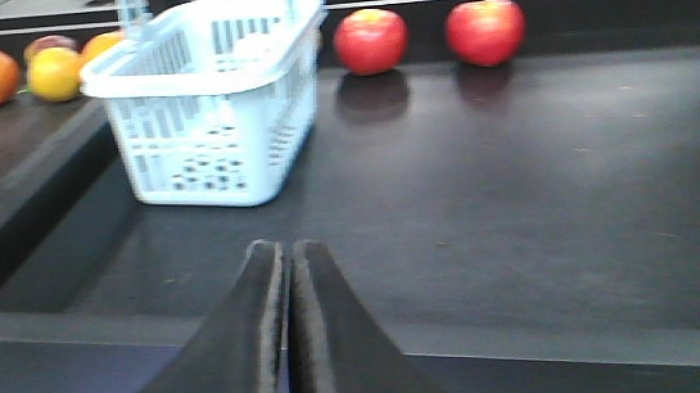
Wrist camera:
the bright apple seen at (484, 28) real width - 10.3 cm
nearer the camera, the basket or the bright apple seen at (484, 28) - the basket
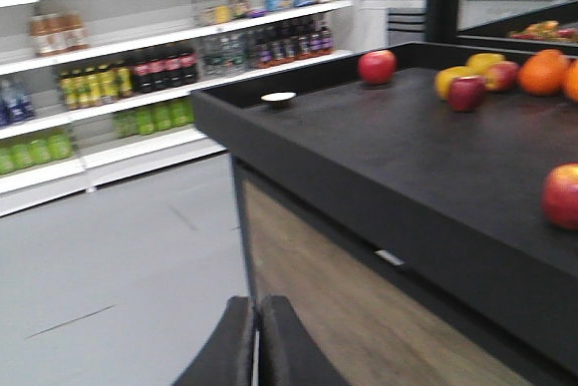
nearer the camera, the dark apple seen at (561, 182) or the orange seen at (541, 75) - the dark apple
